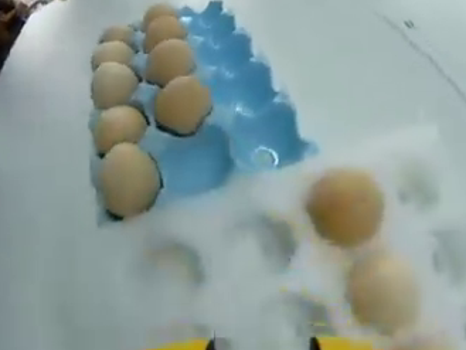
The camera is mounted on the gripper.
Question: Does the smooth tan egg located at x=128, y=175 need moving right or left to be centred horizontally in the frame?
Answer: right

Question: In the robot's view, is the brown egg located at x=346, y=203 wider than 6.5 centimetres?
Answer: no

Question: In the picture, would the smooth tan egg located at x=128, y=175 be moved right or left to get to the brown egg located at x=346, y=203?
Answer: right

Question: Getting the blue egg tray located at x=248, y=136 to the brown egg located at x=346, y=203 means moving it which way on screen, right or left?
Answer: right

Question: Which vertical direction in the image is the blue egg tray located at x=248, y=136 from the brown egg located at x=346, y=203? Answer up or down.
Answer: up

